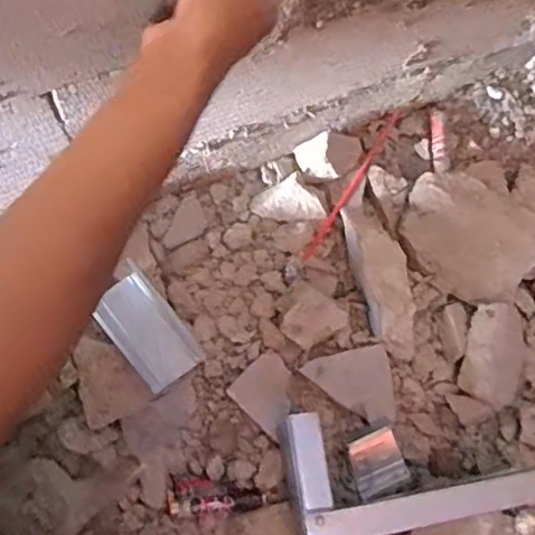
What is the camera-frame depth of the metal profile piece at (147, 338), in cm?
74.9
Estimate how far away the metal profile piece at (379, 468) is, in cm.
79.9
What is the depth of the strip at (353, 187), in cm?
89.2
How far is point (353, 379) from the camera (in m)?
0.805
